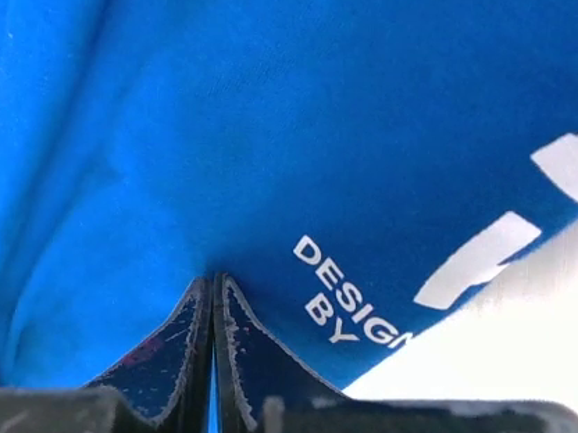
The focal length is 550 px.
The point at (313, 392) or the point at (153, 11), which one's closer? Looking at the point at (153, 11) and the point at (313, 392), what sits nearer the lens is the point at (313, 392).
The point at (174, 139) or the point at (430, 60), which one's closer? Looking at the point at (430, 60) and the point at (174, 139), what sits nearer the lens is the point at (430, 60).
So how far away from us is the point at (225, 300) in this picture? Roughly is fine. The camera sees the point at (225, 300) at a depth of 12cm.
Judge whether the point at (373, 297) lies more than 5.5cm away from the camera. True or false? True
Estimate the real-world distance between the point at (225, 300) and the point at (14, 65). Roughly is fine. The vector from the point at (225, 300) to the point at (14, 65) has a length of 8cm.
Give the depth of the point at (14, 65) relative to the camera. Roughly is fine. The z-distance from the camera to the point at (14, 65) is 13cm.
